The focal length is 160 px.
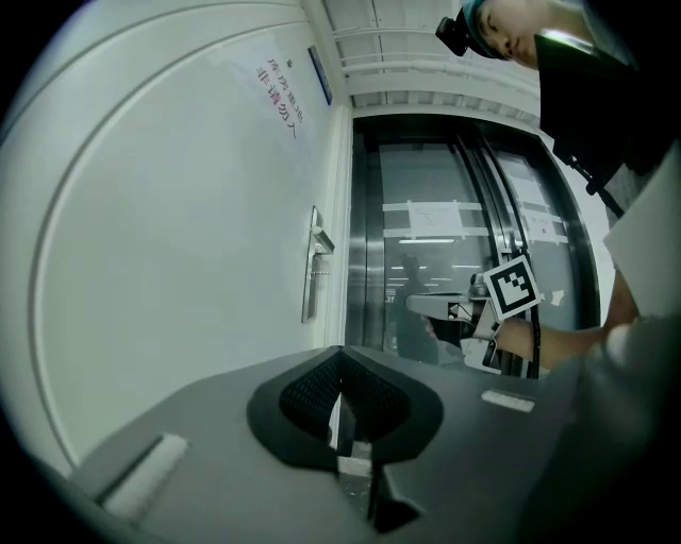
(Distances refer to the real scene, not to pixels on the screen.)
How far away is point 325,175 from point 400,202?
60.6 centimetres

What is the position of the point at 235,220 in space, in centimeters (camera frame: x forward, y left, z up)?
(19.9, 14.6, 6.9)

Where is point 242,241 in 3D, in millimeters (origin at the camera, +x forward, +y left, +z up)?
(214, 143, 41)

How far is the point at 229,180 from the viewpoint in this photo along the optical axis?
0.18 meters

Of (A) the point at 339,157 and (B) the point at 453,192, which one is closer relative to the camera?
(A) the point at 339,157

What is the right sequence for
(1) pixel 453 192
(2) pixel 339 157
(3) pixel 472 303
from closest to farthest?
(3) pixel 472 303
(2) pixel 339 157
(1) pixel 453 192

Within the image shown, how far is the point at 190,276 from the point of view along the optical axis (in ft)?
0.46

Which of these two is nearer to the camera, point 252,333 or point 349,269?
point 252,333

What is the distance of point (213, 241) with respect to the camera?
0.546 feet

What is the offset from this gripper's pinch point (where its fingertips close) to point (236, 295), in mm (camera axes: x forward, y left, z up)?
(95, 154, 15)

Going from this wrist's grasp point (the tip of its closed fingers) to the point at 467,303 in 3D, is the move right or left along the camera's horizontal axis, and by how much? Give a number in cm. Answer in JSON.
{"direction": "right", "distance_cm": 15.4}

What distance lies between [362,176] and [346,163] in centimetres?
26.8

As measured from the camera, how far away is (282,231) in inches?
12.37

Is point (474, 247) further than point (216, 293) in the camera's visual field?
Yes

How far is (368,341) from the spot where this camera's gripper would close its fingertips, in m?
0.79

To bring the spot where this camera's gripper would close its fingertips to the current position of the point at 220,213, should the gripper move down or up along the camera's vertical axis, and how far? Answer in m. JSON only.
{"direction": "up", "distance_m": 0.126}

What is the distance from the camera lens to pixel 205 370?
0.14 m

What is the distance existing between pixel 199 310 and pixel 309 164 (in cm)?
44.6

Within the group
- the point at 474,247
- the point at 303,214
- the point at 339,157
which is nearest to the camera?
the point at 303,214

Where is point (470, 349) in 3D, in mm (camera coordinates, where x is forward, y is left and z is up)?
(164, -172, -105)

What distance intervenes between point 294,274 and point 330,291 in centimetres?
16.9

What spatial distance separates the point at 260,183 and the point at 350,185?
2.381ft

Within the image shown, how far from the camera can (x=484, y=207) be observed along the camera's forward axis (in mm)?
762

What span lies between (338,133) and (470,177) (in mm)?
948

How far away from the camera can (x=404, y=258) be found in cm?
86.7

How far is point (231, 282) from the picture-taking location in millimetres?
196

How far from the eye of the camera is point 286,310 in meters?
0.33
